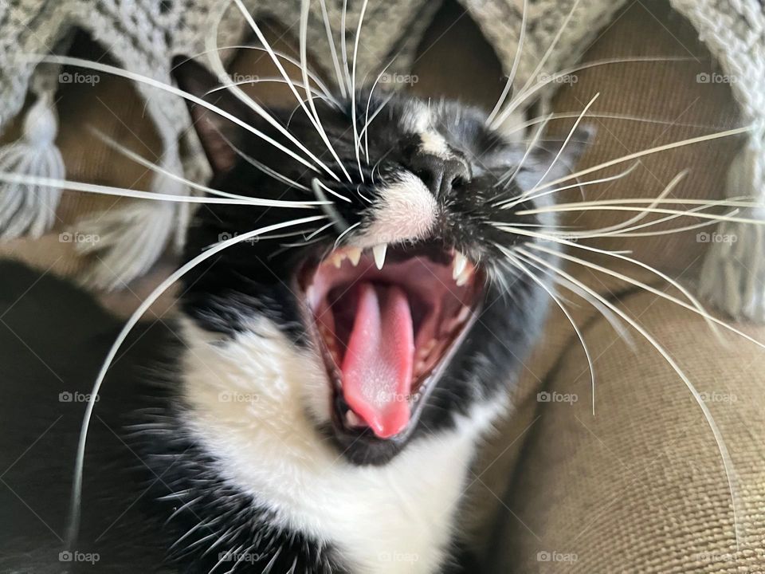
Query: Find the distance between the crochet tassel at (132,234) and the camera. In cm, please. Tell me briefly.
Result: The distance between the lens and the crochet tassel at (132,234) is 35.0 cm.
